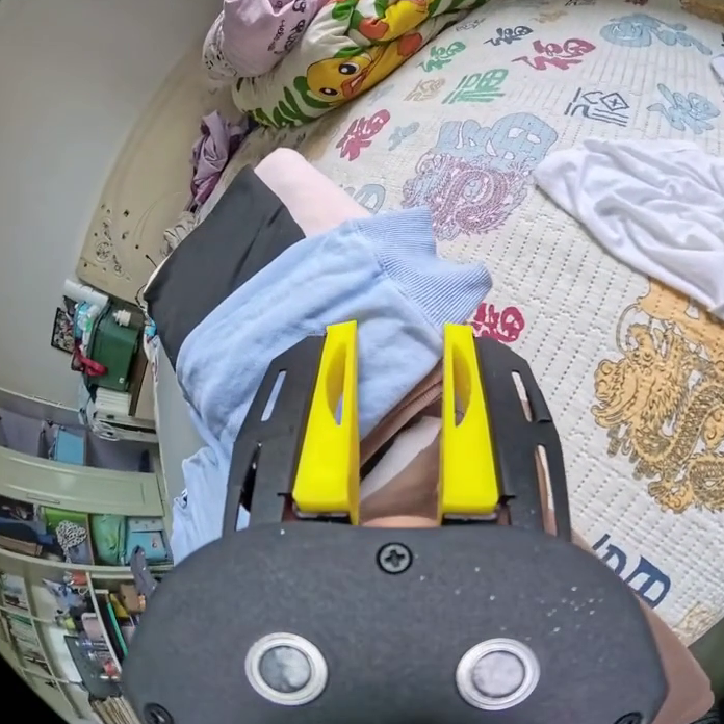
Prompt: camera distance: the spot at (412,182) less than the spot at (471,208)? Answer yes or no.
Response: No

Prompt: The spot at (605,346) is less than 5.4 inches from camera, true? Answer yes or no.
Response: No

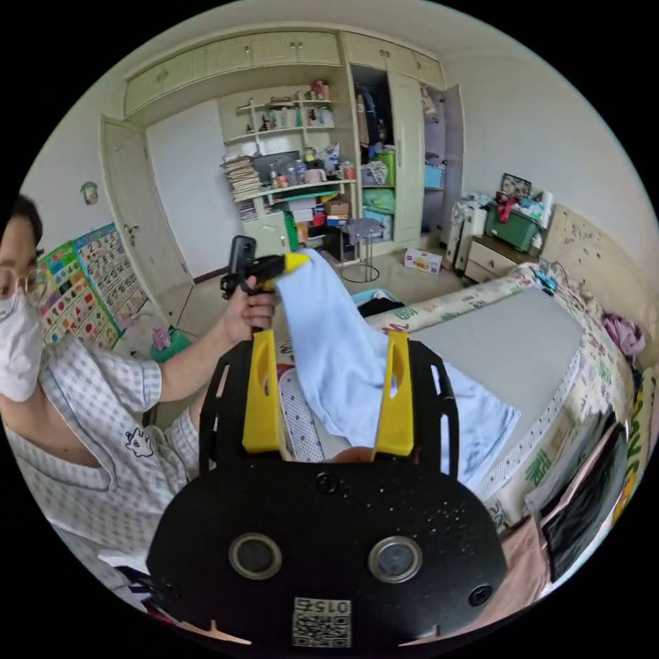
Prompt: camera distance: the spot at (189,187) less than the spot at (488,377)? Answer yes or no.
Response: No

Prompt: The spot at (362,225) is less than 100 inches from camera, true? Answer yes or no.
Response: Yes

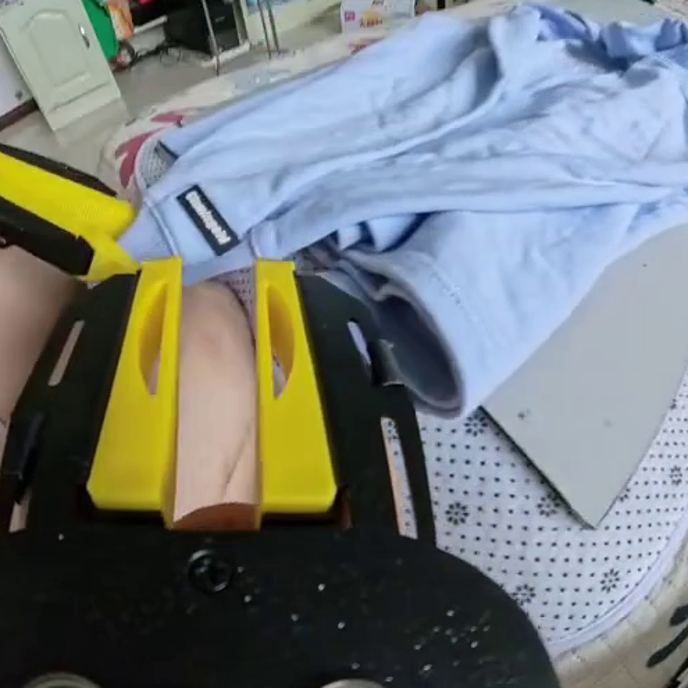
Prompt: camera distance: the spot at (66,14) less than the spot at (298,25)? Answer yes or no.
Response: Yes

